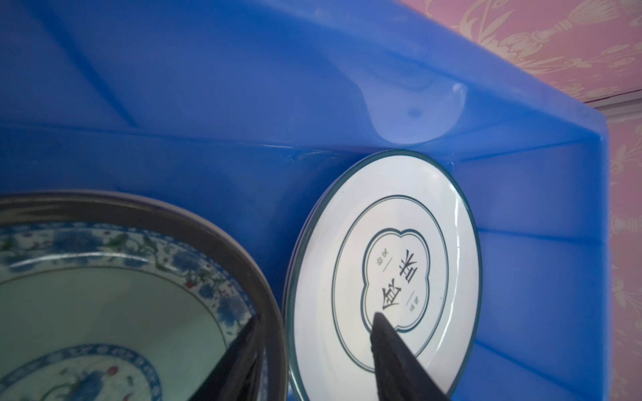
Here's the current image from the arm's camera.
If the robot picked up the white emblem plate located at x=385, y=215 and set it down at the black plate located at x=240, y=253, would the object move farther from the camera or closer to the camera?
closer

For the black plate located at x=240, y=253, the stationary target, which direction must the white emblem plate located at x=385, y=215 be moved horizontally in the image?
left

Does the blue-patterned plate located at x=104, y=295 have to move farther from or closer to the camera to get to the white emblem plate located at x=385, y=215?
farther

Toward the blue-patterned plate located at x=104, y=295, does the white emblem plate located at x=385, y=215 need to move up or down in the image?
down

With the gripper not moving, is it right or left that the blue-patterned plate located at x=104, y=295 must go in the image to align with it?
right

